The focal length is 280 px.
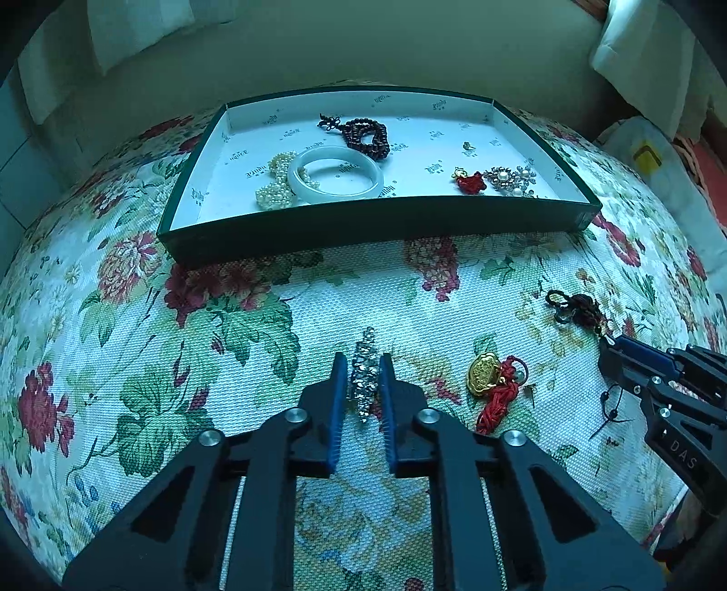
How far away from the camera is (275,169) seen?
0.20 metres

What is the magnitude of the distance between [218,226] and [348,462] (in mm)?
130

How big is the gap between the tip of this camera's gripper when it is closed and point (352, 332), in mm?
18

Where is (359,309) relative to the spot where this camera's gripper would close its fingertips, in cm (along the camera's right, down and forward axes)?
(-0.2, -2.6, 1.6)

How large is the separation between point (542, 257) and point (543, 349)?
0.07m

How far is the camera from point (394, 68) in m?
0.41

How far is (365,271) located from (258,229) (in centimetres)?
6.4

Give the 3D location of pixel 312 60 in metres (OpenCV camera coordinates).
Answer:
(-0.092, -0.424, 0.372)

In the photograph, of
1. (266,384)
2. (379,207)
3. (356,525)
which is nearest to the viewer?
(356,525)

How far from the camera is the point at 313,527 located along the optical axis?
0.290 ft

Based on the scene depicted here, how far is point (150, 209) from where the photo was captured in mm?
186

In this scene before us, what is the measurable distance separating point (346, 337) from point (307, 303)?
0.092 feet

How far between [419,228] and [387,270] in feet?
0.11

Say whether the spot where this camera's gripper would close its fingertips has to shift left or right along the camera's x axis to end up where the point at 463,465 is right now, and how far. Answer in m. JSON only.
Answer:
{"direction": "right", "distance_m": 0.025}

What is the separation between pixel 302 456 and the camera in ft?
0.21

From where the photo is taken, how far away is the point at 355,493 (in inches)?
3.87

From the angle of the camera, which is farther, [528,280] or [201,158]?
[201,158]

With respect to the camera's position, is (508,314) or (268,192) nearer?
(508,314)

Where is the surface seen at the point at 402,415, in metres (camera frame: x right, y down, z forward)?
(0.012, 0.038, 0.080)

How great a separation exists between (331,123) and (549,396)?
0.939 feet

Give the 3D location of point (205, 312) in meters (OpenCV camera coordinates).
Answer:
(-0.089, 0.011, 0.140)

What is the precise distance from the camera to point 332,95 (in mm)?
251

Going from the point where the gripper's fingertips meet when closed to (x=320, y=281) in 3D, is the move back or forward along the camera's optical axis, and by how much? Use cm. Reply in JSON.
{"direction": "forward", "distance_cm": 2.3}

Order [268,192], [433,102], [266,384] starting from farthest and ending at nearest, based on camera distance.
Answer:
[433,102] → [268,192] → [266,384]

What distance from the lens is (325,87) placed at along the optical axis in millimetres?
245

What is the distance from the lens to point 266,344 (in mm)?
133
